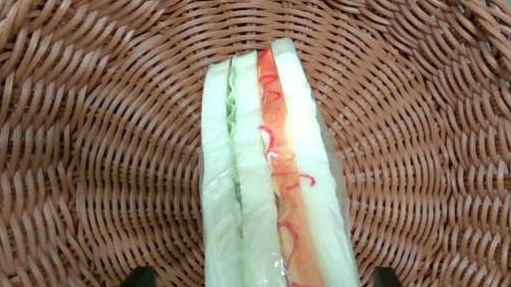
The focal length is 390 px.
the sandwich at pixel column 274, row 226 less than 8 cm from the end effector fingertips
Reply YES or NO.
YES
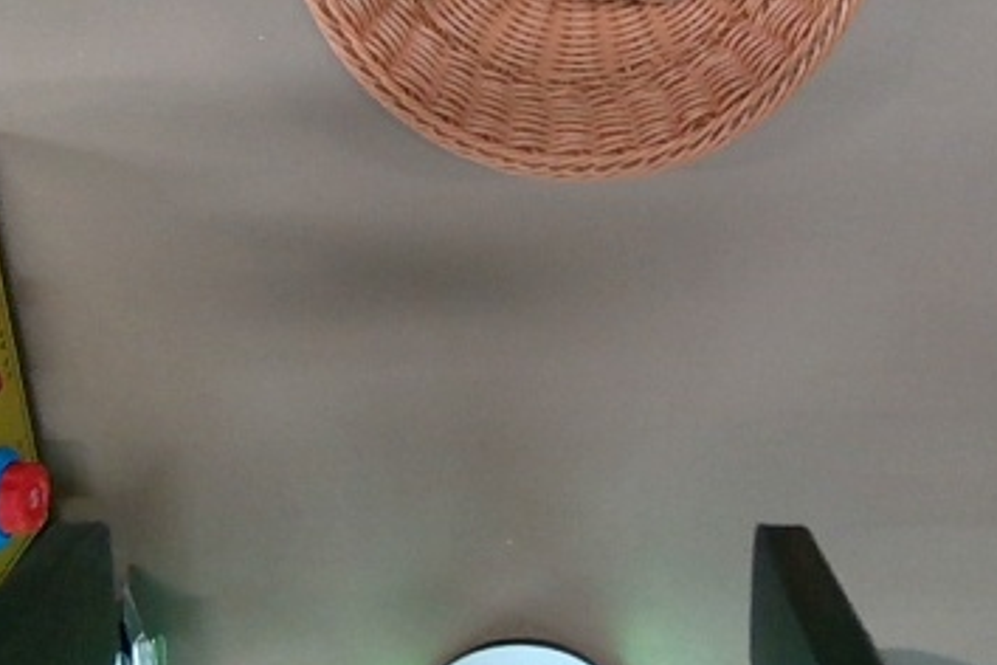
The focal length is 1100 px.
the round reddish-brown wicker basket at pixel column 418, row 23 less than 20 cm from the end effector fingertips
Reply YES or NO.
NO
